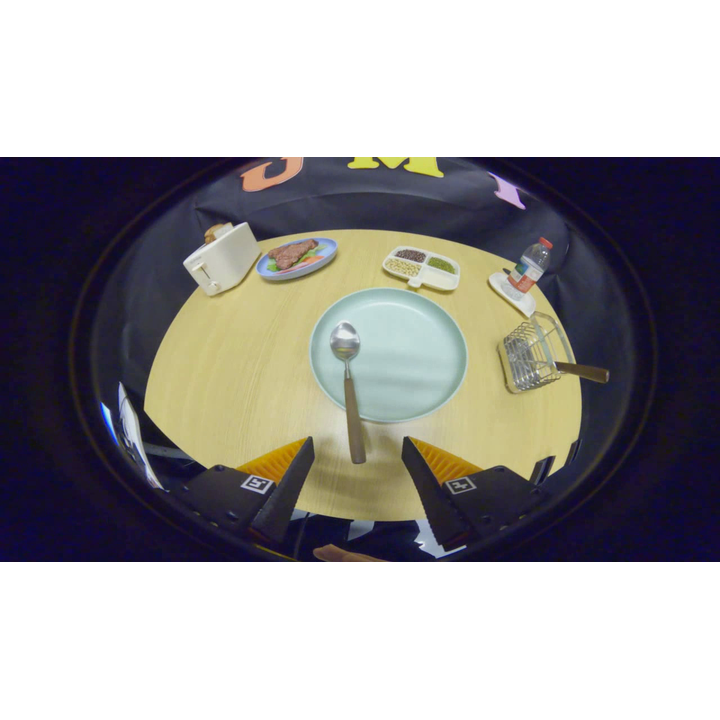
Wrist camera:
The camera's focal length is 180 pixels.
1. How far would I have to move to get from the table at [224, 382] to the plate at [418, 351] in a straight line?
approx. 29.2 cm
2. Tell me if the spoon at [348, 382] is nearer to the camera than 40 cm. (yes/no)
yes
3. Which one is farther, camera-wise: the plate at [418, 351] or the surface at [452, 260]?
the surface at [452, 260]
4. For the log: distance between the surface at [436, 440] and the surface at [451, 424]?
approx. 3.1 cm
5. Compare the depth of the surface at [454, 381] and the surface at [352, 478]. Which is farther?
the surface at [454, 381]
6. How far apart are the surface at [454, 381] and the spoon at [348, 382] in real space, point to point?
approx. 13.1 cm
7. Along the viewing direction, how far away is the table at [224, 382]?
approx. 21.3 cm
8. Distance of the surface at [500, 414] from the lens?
approx. 19.7 cm
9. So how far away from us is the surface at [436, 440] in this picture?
approx. 18.8 cm
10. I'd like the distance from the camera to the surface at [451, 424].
approx. 19.6 cm
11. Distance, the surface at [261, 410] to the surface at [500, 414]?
approx. 33.1 cm
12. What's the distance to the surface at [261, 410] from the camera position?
approx. 20.1 cm
